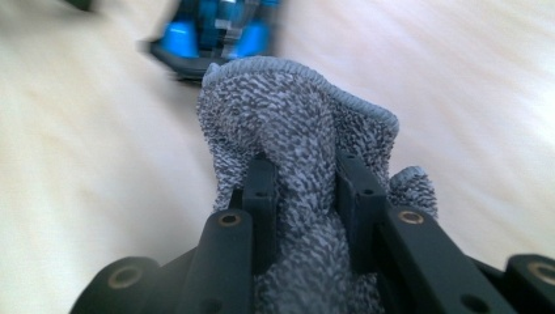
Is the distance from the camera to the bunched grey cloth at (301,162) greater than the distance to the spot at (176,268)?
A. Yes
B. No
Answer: A. Yes
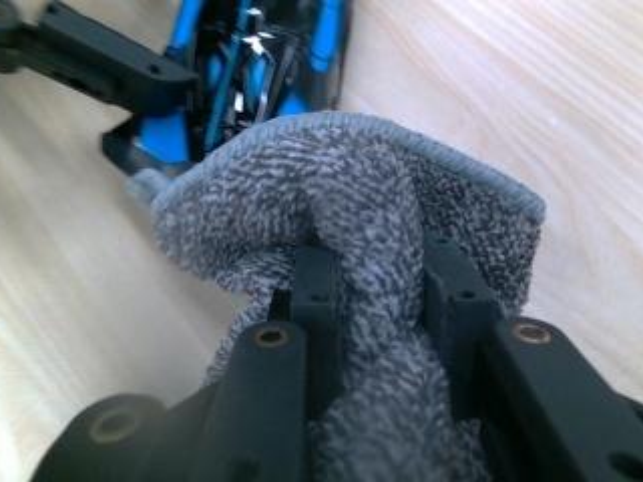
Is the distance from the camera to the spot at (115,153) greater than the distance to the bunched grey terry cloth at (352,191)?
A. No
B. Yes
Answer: B. Yes
